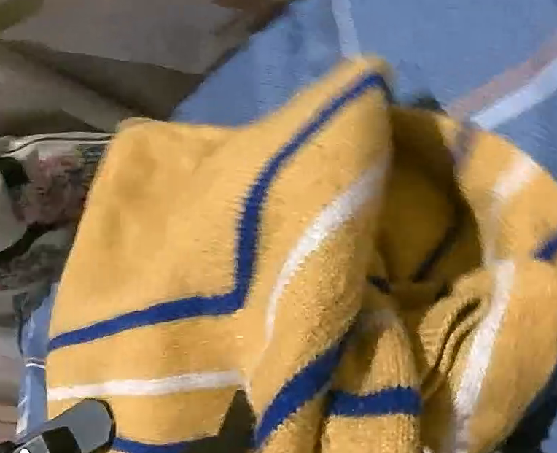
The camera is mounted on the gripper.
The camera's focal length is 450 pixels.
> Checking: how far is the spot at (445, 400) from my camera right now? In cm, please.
Its depth is about 8.0 cm.
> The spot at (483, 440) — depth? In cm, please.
About 7.6 cm.
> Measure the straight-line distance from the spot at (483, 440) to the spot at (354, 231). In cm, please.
Roughly 5.1 cm.
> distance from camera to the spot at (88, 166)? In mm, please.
The spot at (88, 166) sits about 431 mm away.
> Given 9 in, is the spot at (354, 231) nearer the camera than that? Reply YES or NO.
YES
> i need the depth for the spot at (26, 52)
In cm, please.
32.1 cm, roughly.
